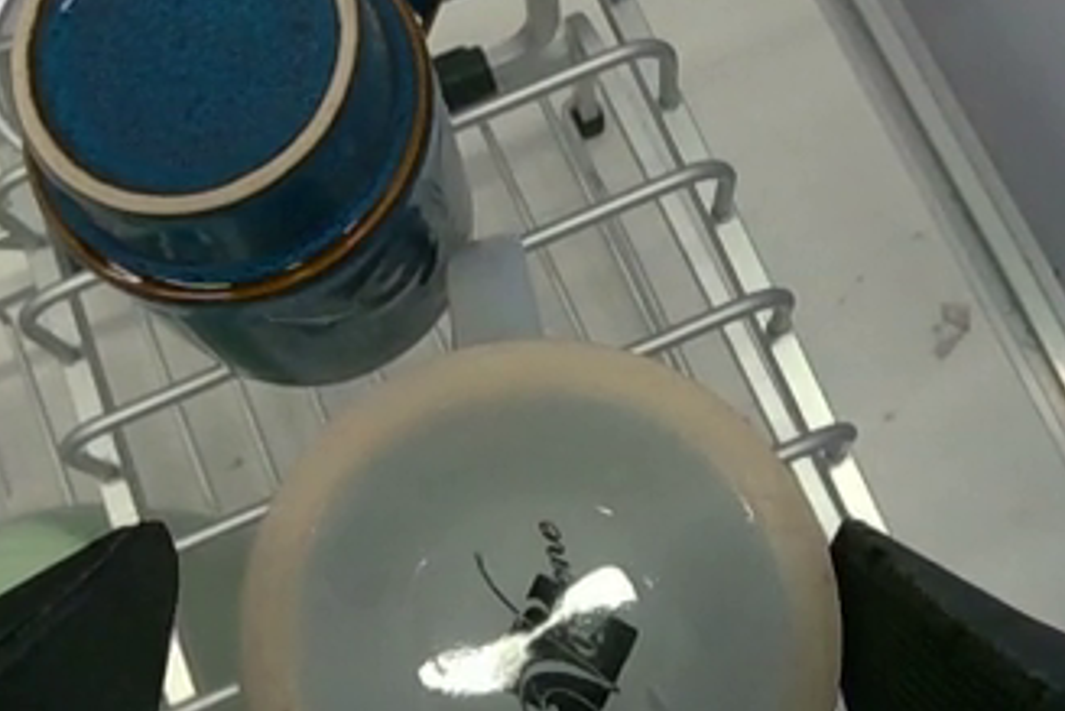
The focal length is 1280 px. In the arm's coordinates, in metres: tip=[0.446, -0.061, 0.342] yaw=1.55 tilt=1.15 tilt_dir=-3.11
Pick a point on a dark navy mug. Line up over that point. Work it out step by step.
Dark navy mug: at (219, 95)
Where the gripper would land: (491, 527)
Error right in the image: about -0.038 m
Error up in the image: about 0.062 m
Image right, in the arm's axes = (cos(yaw), sin(yaw)) = (cos(1.55), sin(1.55)) = (0.021, 1.000)
Image up, in the arm's axes = (-sin(yaw), cos(yaw)) = (-1.000, 0.021)
Move = error right * image right + error up * image up = -0.038 * (0.021, 1.000) + 0.062 * (-1.000, 0.021) = (-0.063, -0.037) m
Target = tip + move = (0.446, -0.061) + (-0.063, -0.037) = (0.383, -0.098) m
Length of the move = sqrt((-0.063)^2 + (-0.037)^2) = 0.073 m
Already lined up (within 0.02 m)? 0.073 >= 0.02, so no
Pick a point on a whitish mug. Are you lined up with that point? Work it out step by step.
Whitish mug: at (543, 696)
Where the gripper would land: (491, 527)
Error right in the image: about 0.006 m
Error up in the image: about -0.019 m
Image right, in the arm's axes = (cos(yaw), sin(yaw)) = (cos(1.55), sin(1.55)) = (0.021, 1.000)
Image up, in the arm's axes = (-sin(yaw), cos(yaw)) = (-1.000, 0.021)
Move = error right * image right + error up * image up = 0.006 * (0.021, 1.000) + (-0.019) * (-1.000, 0.021) = (0.019, 0.006) m
Target = tip + move = (0.446, -0.061) + (0.019, 0.006) = (0.465, -0.055) m
Length of the move = sqrt(0.019^2 + 0.006^2) = 0.01992 m
Lined up (within 0.02 m)? 0.01992 < 0.02, so yes
